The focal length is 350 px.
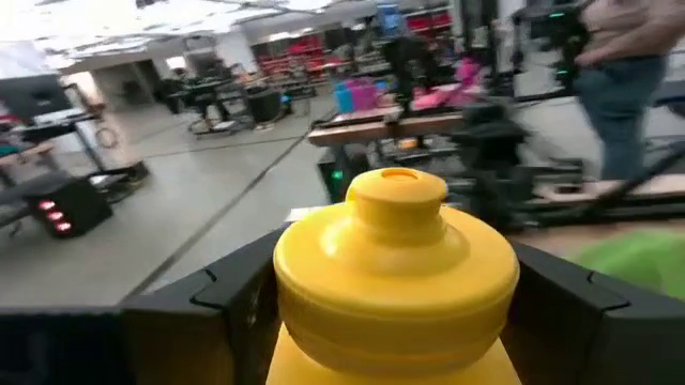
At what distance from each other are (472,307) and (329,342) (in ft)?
0.111

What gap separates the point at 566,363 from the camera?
0.065m

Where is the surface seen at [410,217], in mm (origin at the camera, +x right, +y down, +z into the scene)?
(15, 5, 81)

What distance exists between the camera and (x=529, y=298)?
7.5 centimetres

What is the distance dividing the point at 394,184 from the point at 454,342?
1.53 inches

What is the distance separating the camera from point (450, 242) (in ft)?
0.285

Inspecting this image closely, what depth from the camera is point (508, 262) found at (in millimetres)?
78

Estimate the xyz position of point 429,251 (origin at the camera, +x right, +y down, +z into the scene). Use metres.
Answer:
(0.020, 0.013, 0.084)

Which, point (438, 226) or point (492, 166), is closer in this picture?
point (438, 226)

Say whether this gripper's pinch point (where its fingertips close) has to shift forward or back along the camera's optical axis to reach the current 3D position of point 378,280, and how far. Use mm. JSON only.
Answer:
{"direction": "back", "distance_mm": 29}

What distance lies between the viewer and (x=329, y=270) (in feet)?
0.274

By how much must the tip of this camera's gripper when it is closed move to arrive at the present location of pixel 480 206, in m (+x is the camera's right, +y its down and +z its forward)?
(0.175, -0.006, 0.367)

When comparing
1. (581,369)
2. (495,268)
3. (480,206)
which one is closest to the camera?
(581,369)

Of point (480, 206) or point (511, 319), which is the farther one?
point (480, 206)

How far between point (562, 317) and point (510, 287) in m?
0.016

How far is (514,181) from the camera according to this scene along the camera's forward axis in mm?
477

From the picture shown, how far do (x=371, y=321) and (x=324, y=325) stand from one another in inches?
0.45

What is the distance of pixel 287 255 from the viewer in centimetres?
8.9

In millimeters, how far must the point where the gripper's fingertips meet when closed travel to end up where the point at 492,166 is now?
431

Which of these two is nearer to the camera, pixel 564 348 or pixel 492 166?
pixel 564 348

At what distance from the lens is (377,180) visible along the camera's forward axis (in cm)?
8.8

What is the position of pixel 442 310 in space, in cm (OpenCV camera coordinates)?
(2.1, 2.5, 7.5)

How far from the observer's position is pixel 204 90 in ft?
14.578

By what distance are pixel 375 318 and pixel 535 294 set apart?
0.113ft

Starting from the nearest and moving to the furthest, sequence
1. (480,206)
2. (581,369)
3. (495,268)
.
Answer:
(581,369), (495,268), (480,206)
